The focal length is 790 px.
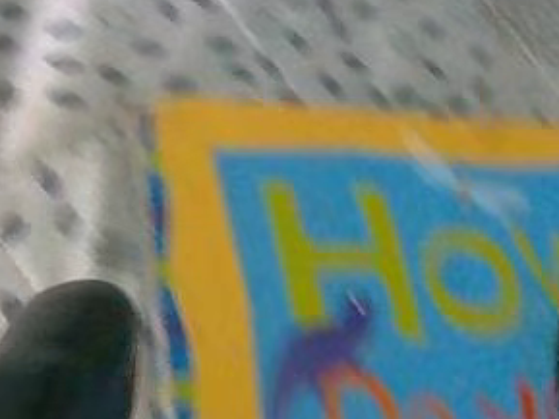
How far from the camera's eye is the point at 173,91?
0.758 feet

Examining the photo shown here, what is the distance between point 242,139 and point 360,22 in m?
0.073

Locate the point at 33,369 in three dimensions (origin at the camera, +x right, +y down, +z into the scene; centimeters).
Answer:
(-2.3, 1.6, 7.5)

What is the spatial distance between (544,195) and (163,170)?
12.3cm

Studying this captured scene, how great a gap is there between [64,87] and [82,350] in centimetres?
15.1

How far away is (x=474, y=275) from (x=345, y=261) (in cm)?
4.1

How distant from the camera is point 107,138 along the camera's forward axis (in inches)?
8.51

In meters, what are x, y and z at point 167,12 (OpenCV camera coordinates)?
(-0.033, -0.059, 0.245)

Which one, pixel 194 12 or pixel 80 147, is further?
pixel 194 12

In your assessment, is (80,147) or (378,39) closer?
(80,147)

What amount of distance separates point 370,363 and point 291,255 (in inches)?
1.40

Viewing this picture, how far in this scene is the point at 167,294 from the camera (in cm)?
19.5

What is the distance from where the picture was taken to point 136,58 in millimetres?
232

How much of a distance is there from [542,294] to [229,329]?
99 millimetres

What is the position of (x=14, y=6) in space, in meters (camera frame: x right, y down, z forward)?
(-0.074, -0.056, 0.228)

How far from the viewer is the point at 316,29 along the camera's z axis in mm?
262

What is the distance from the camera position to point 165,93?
23.0cm

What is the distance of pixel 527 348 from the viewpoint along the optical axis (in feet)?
0.720

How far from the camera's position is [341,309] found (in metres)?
0.207

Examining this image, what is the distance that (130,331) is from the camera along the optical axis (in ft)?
0.320
